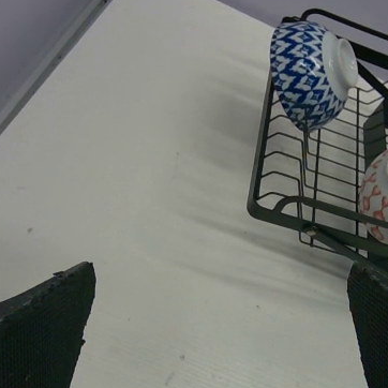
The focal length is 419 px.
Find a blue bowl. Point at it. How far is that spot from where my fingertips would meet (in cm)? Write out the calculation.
Where the fingertips would meet: at (215, 292), depth ≈ 14.8 cm
Blue bowl: at (312, 58), depth ≈ 39.1 cm
Ahead = object depth - fingertip depth = 39.1 - 14.8 = 24.3 cm
Right of the fingertips ≈ 7.7 cm
Down from the fingertips ≈ -17.9 cm
Straight-line distance = √(ahead² + right² + down²) = √(24.3² + 7.7² + (-17.9)²) = 31.1 cm
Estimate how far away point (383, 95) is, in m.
0.541
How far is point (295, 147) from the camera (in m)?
0.536
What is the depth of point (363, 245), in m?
0.374
